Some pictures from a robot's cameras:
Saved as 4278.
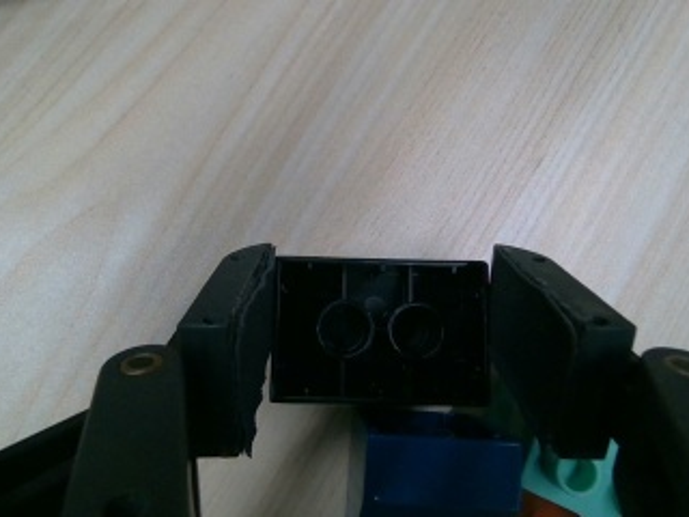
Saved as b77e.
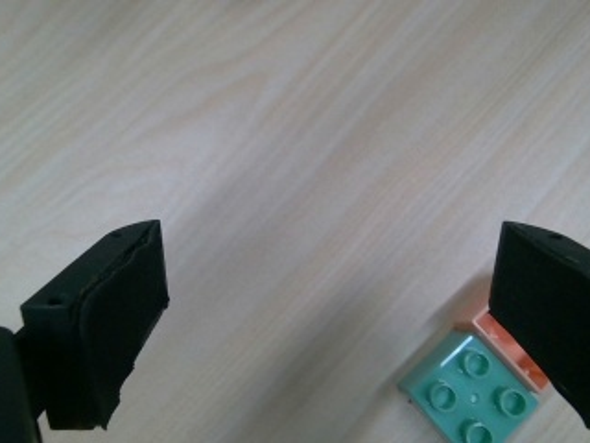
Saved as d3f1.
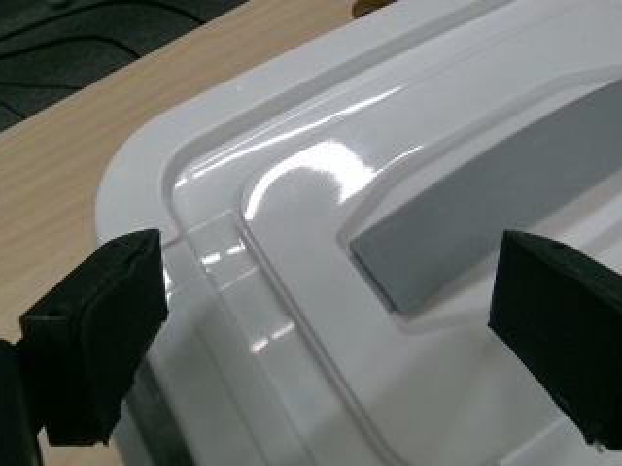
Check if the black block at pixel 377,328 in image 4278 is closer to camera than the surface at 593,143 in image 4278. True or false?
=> True.
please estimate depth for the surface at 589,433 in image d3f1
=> 0.074m.
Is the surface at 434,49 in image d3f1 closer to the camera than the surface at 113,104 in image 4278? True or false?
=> False.
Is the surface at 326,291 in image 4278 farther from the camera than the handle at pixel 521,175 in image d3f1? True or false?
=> False.
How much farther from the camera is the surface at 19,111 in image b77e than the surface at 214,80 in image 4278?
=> 0.057m.
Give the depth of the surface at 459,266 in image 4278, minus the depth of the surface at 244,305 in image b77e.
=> -0.068m.
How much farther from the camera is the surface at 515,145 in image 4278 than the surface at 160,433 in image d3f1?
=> 0.045m.
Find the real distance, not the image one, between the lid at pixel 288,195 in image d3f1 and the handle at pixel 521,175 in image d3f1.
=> 0.076m.
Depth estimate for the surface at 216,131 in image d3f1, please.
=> 0.141m.
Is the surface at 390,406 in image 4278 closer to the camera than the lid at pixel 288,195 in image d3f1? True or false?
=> True.
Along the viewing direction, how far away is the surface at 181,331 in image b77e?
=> 0.163m.
